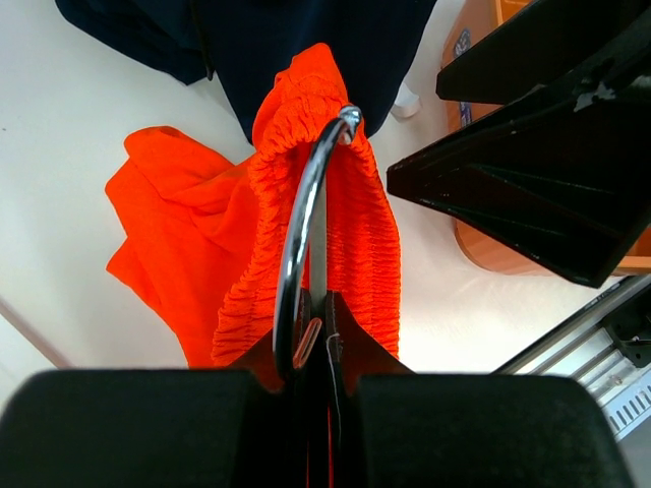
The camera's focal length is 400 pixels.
More than 9 centimeters between the camera and the waistband @ <351, 235>? -> yes
Which would the camera see as farther away: the spot at pixel <345, 196> or the metal hook @ <305, 203>? Answer in a sentence. -> Looking at the spot at pixel <345, 196> and the metal hook @ <305, 203>, the one further back is the spot at pixel <345, 196>.
Say the depth of the spot at pixel <504, 52>. Answer in cm. Answer in a sentence. -> Relative to the camera, the spot at pixel <504, 52> sits at a depth of 17.7 centimeters.
What's the extra depth of the spot at pixel <205, 26> beyond the spot at pixel <368, 317>, in cm? Answer in a sentence. -> The spot at pixel <205, 26> is farther from the camera than the spot at pixel <368, 317> by 17.9 centimeters.
Tell me how far into the scene the spot at pixel <331, 16> sits, measured from the camera. Answer in cm. Answer in a sentence. -> The z-distance from the camera to the spot at pixel <331, 16> is 27.9 centimeters.
I'd like the distance from the camera to the spot at pixel <31, 218>. Answer in cm. Answer in a sentence. -> The spot at pixel <31, 218> has a depth from the camera of 42.3 centimeters.
